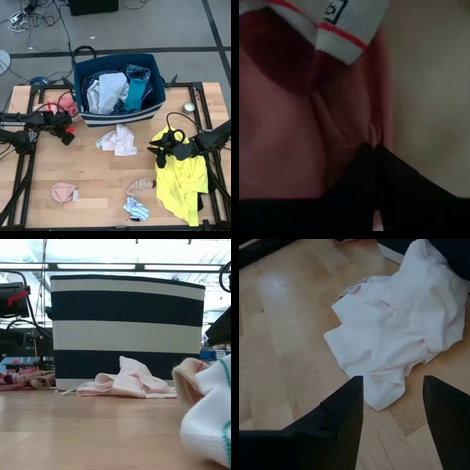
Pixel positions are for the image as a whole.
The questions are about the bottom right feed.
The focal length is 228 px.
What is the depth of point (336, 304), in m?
0.29
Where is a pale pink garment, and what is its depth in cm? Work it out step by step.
Pixel: (405, 317)
Opposite edges: (342, 369), (454, 273)
Size in the image = √((454 - 342)² + (369 - 273)²) = 148 px
Physical size ≈ 14.6 cm
Distance from the camera = focal length · physical size / size in the image = 228 · 14.6 / 148 = 22.5 cm
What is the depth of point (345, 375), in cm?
24.4
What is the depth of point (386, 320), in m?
0.22
